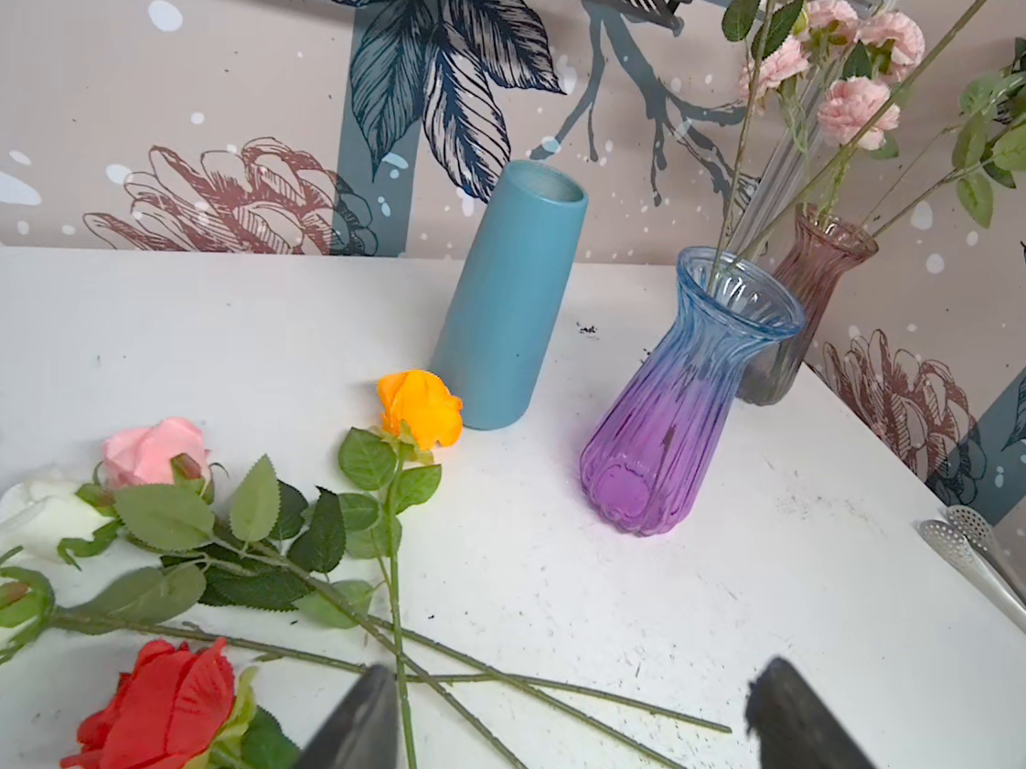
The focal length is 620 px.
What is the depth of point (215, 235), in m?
0.635
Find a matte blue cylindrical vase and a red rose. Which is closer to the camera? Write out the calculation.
Matte blue cylindrical vase: pixel (501, 314), depth ≈ 49.9 cm
Red rose: pixel (166, 713), depth ≈ 28.7 cm
Comparison: 28.7 < 49.9
Answer: red rose
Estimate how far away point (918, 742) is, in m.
0.476
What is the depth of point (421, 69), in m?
0.646
